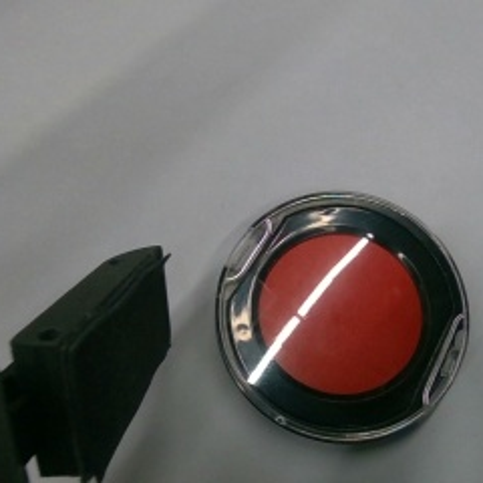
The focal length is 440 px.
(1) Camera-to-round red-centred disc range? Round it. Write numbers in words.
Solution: four inches
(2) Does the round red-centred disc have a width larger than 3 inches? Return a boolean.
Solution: false
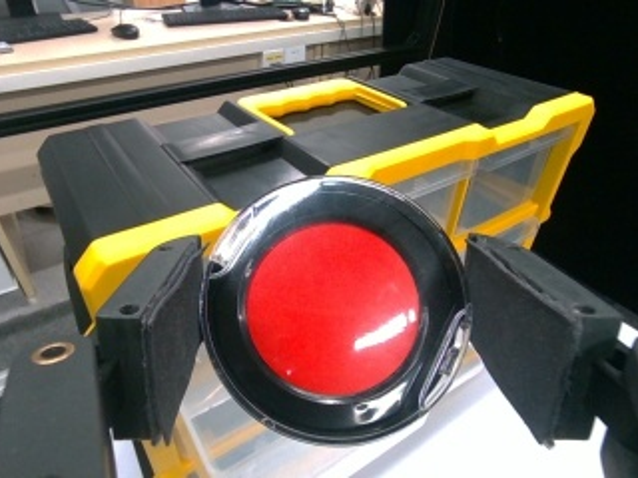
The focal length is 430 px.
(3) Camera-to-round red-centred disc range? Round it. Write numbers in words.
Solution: three inches
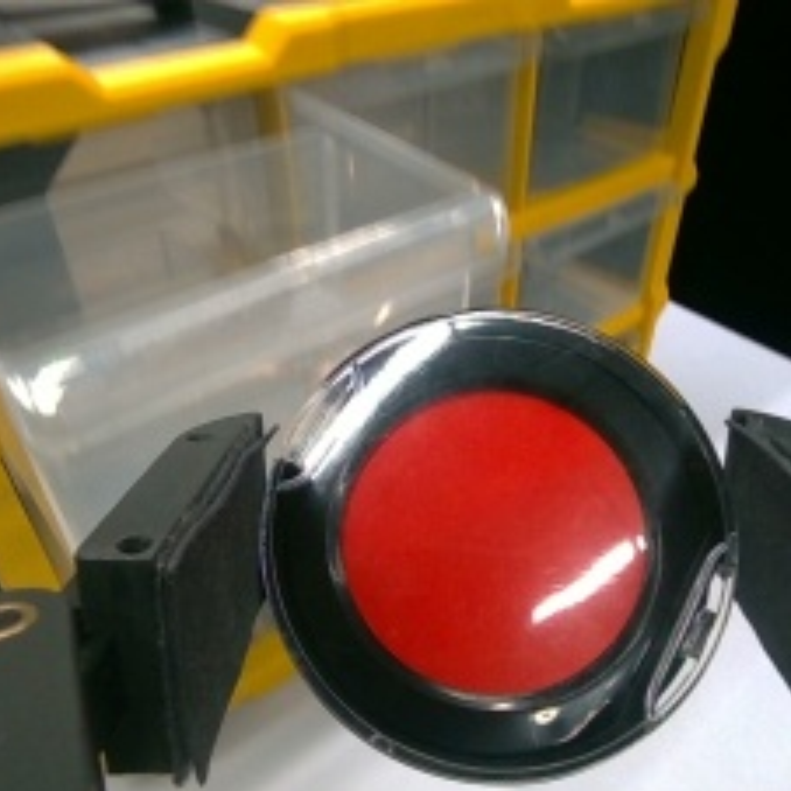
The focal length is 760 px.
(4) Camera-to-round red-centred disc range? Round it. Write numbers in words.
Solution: three inches
